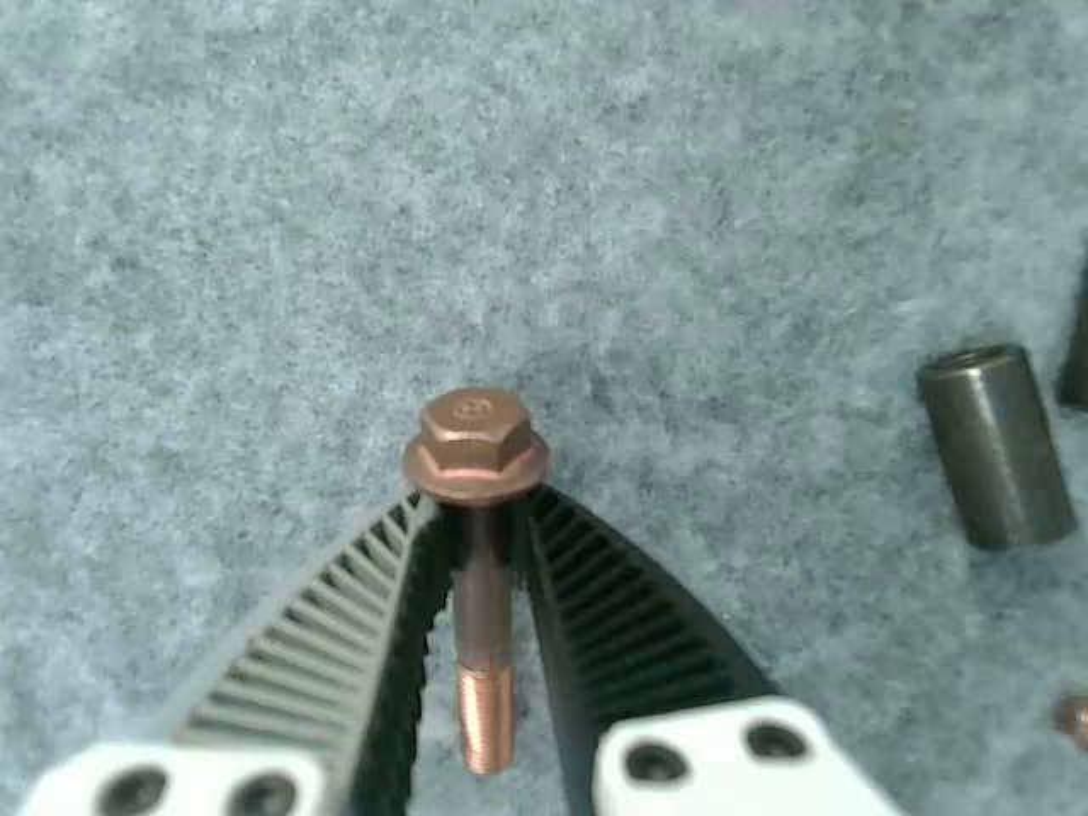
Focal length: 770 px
I need the length of the loose black sleeve. Answer in centimeters. Format: JSON
Answer: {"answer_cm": 3.6}
Which object lies further away from the lens, the copper bolt or the loose black sleeve? Format: JSON
Answer: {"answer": "loose black sleeve"}
